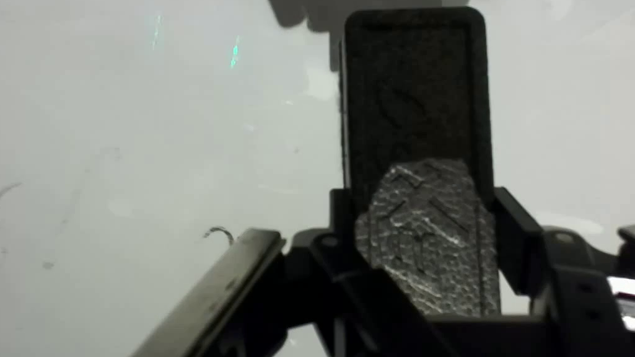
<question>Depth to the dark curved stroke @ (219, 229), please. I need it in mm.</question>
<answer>233 mm</answer>
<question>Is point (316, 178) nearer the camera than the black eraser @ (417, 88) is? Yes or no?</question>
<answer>No</answer>
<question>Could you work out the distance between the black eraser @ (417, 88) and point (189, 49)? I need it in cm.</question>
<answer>13.5 cm</answer>
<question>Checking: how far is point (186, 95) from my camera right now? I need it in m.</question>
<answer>0.234 m</answer>
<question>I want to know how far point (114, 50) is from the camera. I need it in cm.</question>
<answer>23.2 cm</answer>
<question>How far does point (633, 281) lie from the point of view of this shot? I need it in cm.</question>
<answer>11.1 cm</answer>
